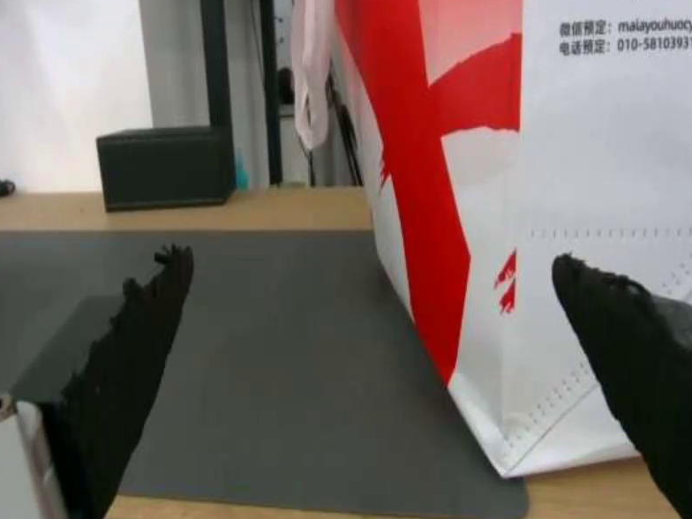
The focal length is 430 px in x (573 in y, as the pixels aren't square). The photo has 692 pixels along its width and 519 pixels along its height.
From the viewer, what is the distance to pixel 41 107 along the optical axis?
847mm

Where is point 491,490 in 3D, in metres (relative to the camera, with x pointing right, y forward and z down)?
(0.073, 0.215, 0.087)

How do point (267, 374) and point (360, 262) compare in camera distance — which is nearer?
point (267, 374)

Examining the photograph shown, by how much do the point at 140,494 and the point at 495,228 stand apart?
20.6 centimetres

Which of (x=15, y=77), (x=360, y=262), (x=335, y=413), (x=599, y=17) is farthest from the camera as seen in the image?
(x=15, y=77)

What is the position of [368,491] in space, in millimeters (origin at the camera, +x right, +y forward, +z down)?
(12, 217, 88)

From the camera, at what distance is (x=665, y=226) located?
0.21 m

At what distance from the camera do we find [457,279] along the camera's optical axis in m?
0.22

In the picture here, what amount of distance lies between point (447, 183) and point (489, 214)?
0.077ft

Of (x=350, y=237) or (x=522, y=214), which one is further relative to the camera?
(x=350, y=237)

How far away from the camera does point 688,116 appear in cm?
20.3

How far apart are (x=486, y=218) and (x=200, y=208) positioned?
0.60 m

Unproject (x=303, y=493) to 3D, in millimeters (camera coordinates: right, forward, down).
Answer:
(-22, 217, 89)

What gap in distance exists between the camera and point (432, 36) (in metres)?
0.20

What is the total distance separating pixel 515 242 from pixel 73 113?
0.92 metres

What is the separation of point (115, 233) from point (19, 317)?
8.80 inches

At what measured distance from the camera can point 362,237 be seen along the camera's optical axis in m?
0.55

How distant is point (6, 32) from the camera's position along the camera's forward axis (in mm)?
816

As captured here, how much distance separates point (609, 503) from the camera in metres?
0.21

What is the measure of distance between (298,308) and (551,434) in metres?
0.23

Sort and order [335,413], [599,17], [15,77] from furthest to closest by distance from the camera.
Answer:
[15,77], [335,413], [599,17]

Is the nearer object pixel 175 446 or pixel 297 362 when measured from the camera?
pixel 175 446

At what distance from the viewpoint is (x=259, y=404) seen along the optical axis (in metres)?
0.28
